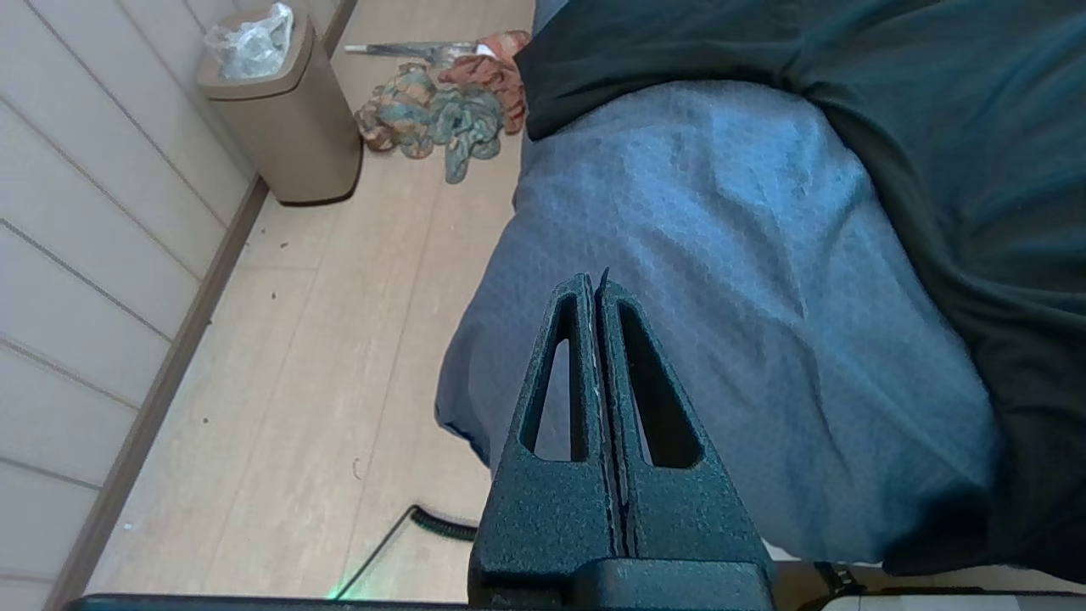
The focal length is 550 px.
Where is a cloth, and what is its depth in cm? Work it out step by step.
Pixel: (699, 189)
Edges: (500, 240), (978, 378)
Size in pixels = √((978 - 500)² + (378 - 240)²) = 498 px
Real size ≈ 28.5 cm
Distance = focal length · real size / size in pixels = 550 · 28.5 / 498 = 31.5 cm
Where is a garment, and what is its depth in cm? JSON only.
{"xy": [944, 83], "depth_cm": 34.3}
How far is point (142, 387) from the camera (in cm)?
89.0
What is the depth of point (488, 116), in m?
1.217
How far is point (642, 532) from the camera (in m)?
0.073
